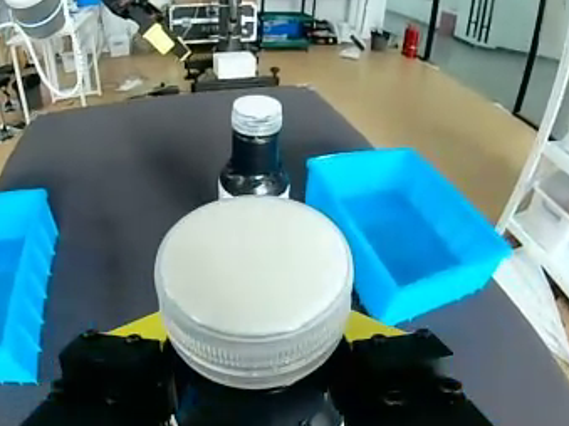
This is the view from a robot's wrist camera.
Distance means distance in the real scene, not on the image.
The direct distance between point (150,99) and point (360,109) works out to eighty-six inches.
From the camera's viewpoint, the closer of point (150,99) and point (237,292) is point (237,292).
As far as I can tell, point (430,297) is thirteen inches from the camera.
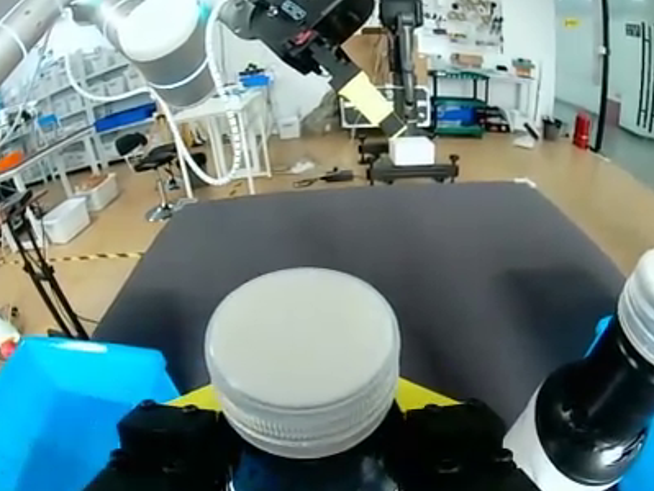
The direct distance between point (230,77) and point (289,285) works out to one hundred seventy-one inches.
From the camera's viewpoint, the closer of point (177,468) and point (177,346) is point (177,468).
As far as I can tell, point (315,385) is three inches from the camera.
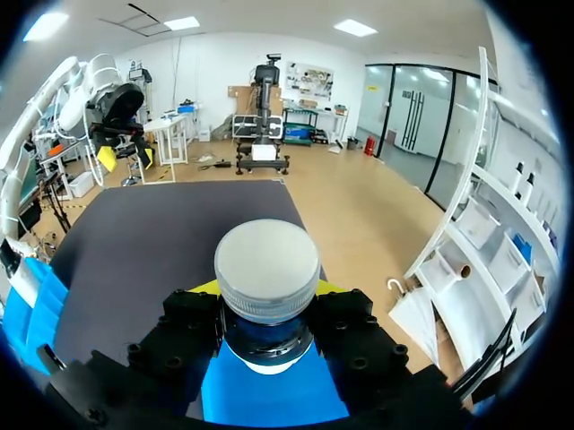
The direct distance between point (359,94) and point (310,123) works out to sixty-five inches.
From the camera's viewpoint, the closer of point (309,73) and point (328,182) is point (328,182).
As far as I can tell, point (317,63) is one hundred twenty-eight inches from the camera.
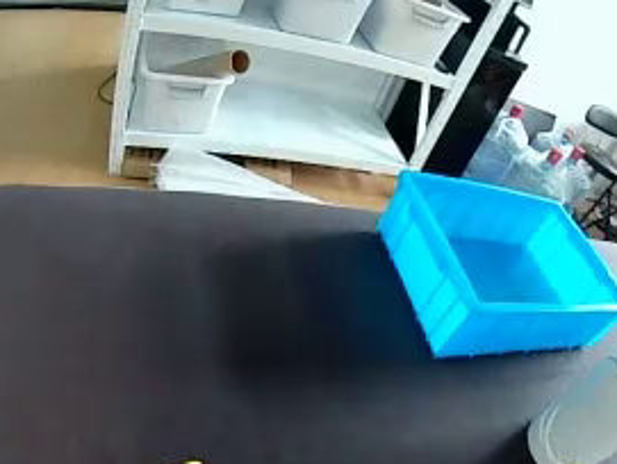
The direct distance between point (558,417) and point (360,192) works out to sixty-four inches.
From the camera's viewpoint, the closer of point (558,417) and point (183,83) is point (558,417).
As far as I can tell, point (87,85) is seventy-eight inches from the camera.
